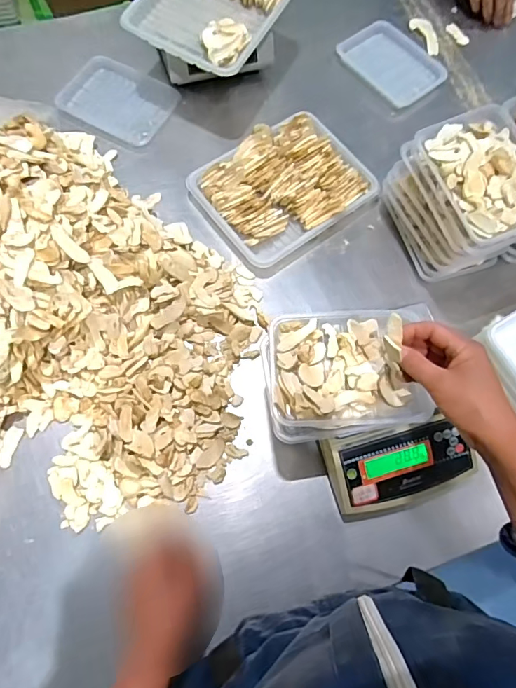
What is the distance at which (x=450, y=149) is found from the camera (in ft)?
1.990

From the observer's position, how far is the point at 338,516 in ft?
2.022

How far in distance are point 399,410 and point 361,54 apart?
2.351 feet

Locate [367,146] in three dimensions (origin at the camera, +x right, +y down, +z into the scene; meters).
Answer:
(0.196, -0.355, 0.830)

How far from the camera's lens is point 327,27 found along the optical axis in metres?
0.940

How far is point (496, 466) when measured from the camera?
1.314ft

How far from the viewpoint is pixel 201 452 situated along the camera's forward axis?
2.033ft

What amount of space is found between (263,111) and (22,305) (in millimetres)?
563

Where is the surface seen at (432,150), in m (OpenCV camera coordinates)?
(0.230, -0.254, 0.609)

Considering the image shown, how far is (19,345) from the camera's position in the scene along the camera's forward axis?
579 millimetres

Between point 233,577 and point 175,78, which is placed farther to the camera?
point 175,78

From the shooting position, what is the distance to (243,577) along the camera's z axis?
22.65 inches

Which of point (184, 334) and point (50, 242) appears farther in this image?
point (184, 334)

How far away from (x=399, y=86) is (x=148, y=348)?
674mm

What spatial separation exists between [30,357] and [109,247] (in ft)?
0.585

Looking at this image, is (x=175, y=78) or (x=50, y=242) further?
(x=175, y=78)

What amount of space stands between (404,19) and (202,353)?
0.816 meters

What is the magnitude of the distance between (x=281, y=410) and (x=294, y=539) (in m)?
0.196

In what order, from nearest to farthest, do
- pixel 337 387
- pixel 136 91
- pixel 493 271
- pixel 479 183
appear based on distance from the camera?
pixel 337 387, pixel 479 183, pixel 493 271, pixel 136 91

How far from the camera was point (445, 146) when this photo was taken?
61.0 cm

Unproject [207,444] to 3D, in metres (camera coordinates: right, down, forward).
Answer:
(-0.067, 0.135, 0.624)

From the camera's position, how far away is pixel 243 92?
84.8 cm

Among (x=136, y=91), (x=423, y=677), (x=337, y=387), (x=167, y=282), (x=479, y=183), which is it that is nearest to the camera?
(x=423, y=677)
